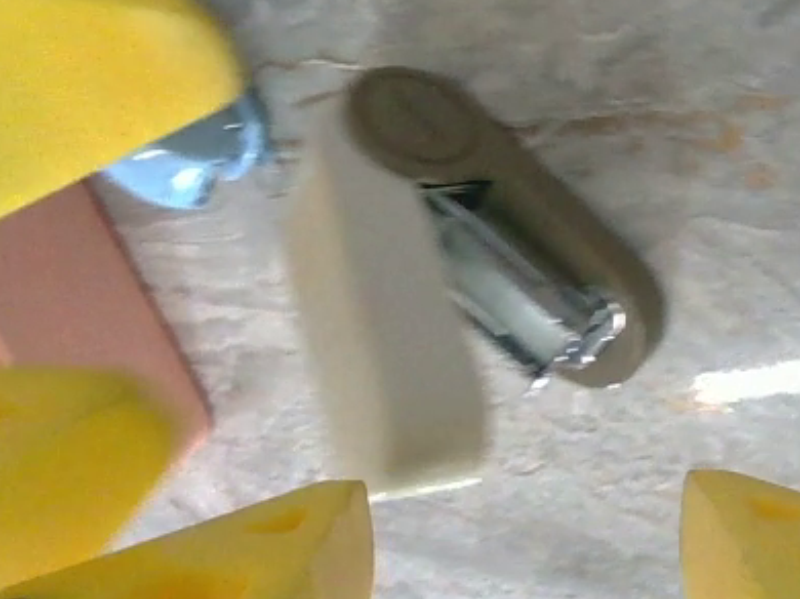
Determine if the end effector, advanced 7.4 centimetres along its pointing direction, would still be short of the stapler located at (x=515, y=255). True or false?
false
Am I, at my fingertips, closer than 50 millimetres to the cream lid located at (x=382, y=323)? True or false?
true
